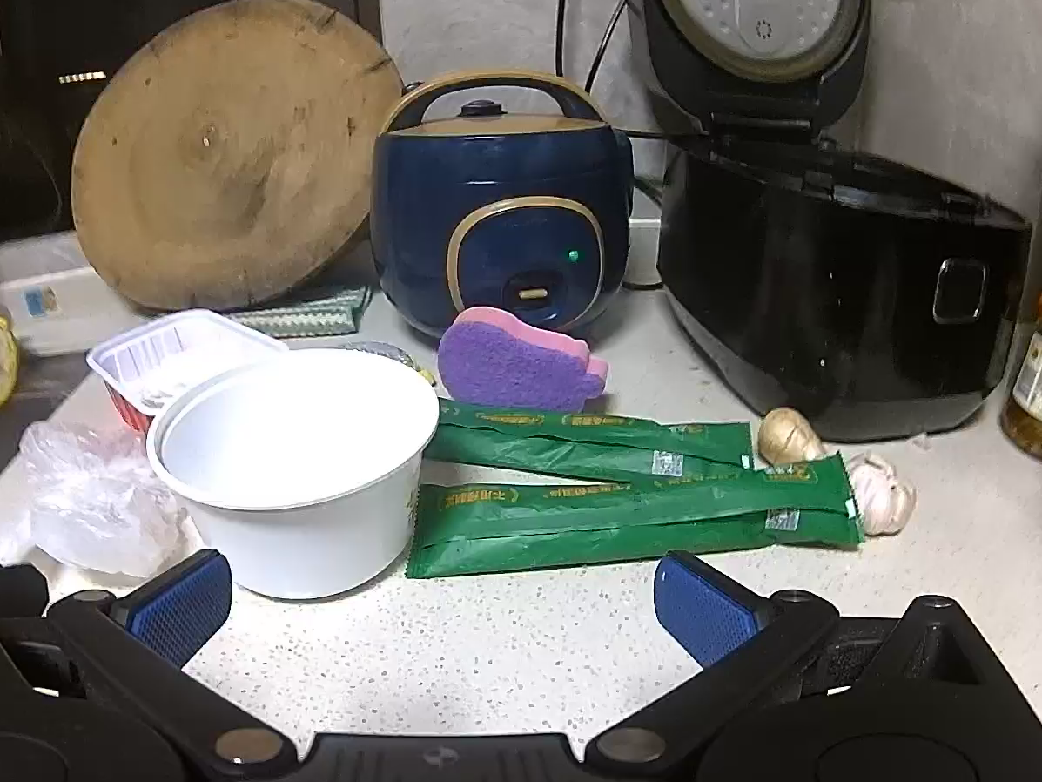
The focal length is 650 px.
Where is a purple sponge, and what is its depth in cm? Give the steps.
Location: (492, 360)
Edge pixels: (439, 348), (605, 376)
Size in the image = sqrt((605 - 439)**2 + (376 - 348)**2) = 168 px
Actual size ~ 11.0 cm
Depth = focal length * actual size / size in the image = 650 * 11.0 / 168 = 42.6 cm
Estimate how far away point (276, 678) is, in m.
0.271
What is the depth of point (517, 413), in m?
0.422
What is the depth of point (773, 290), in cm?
36.7
